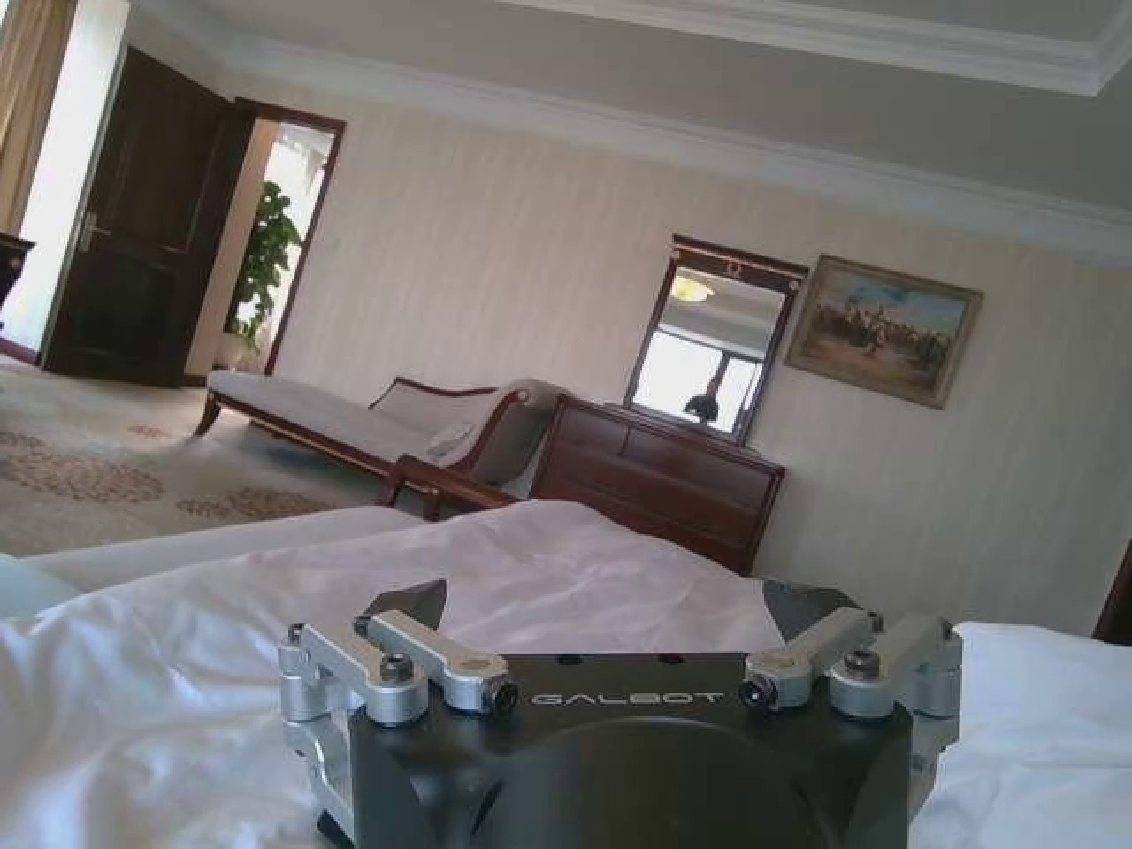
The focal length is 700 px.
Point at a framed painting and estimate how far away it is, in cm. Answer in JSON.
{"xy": [887, 331], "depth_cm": 347.2}
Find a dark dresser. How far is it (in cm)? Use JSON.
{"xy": [669, 481], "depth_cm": 330.7}
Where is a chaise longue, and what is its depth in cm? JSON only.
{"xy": [481, 434], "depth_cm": 331.3}
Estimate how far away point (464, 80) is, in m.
4.12
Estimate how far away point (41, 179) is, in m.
4.09
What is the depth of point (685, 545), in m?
3.27
